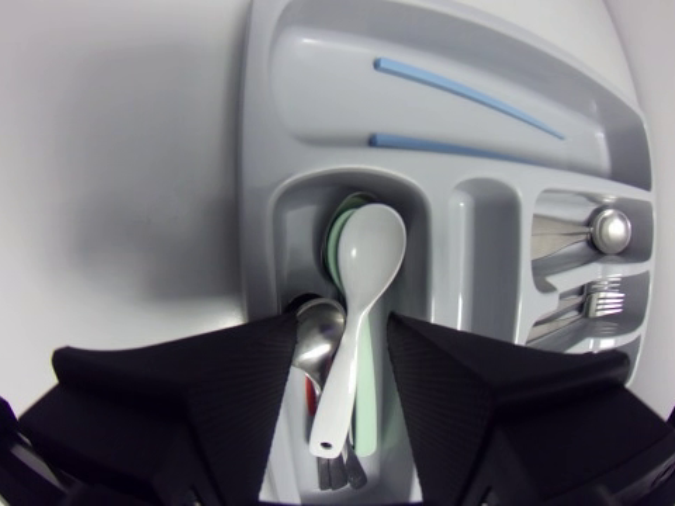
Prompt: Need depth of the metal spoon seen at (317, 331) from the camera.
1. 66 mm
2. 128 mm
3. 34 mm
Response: 2.

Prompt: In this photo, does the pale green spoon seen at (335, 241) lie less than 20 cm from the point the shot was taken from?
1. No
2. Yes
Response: 2.

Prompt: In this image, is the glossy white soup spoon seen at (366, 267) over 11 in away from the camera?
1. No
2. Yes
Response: 1.

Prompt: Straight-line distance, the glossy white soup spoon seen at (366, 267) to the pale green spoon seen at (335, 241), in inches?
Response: 0.6 in

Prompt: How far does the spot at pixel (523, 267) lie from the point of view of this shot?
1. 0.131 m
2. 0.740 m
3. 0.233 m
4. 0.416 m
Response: 1.

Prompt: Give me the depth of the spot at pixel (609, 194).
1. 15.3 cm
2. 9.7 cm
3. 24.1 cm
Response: 1.

